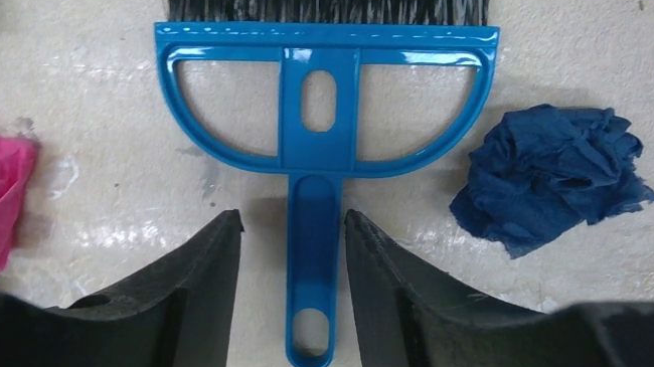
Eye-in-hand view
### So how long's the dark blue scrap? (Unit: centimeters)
5.7 centimeters

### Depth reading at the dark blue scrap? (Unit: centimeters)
12.5 centimeters

